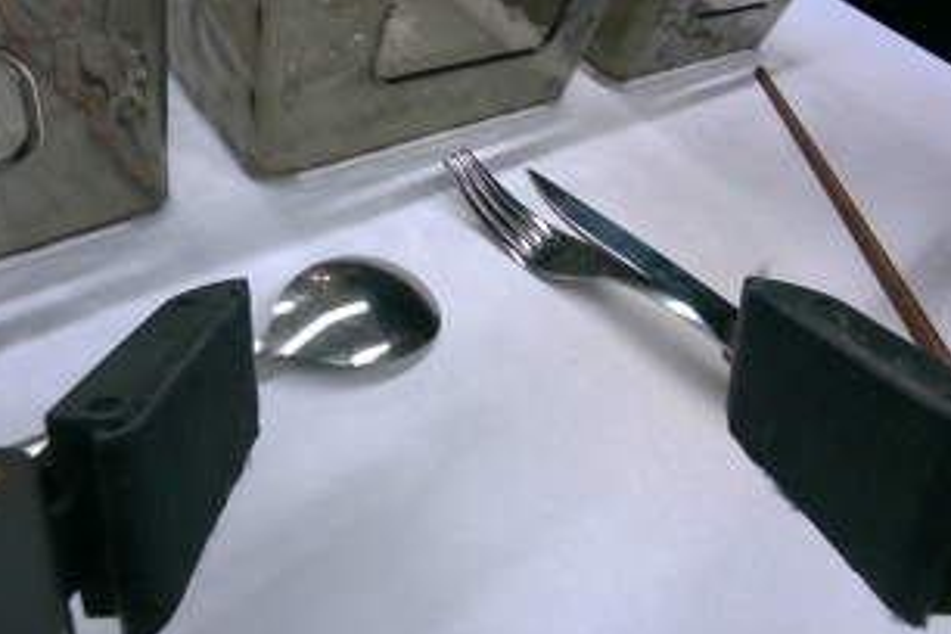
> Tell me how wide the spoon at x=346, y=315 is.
4.6 centimetres
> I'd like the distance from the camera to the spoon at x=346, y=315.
Estimated at 18.4 centimetres.
